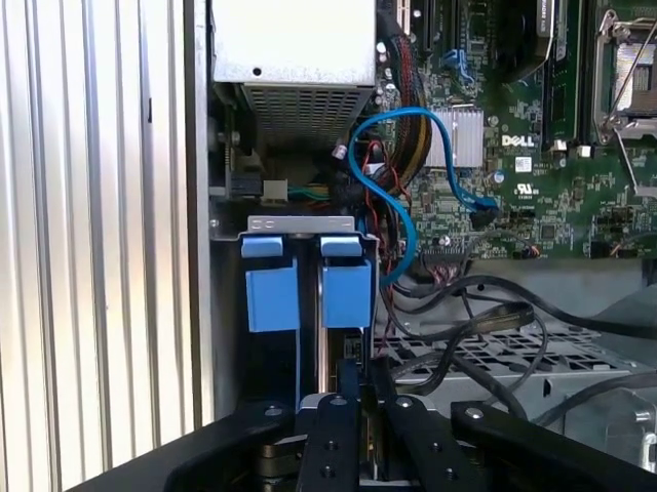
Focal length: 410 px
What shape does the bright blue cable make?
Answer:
It bends into a curved arch, like an upside-down U.
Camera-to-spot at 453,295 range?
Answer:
31.6 cm
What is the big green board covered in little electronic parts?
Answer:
A computer motherboard
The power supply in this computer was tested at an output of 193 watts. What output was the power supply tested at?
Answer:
The power supply was tested at 193 watts.
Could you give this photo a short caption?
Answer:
A robot gripper reaches into an open Dell computer case.
